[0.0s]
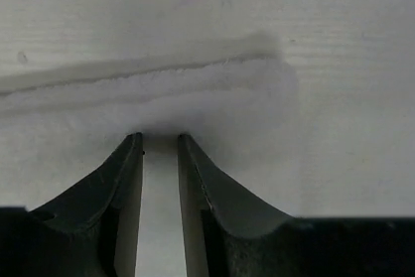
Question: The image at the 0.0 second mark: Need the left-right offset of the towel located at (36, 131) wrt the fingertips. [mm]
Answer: 58 left

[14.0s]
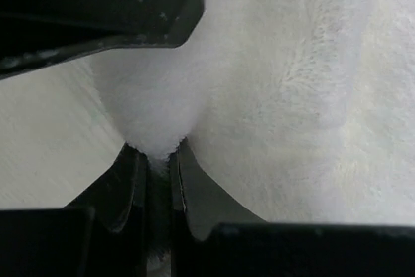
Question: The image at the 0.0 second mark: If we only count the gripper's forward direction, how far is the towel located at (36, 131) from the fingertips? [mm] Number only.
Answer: 23

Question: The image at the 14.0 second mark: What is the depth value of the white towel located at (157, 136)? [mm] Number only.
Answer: 128

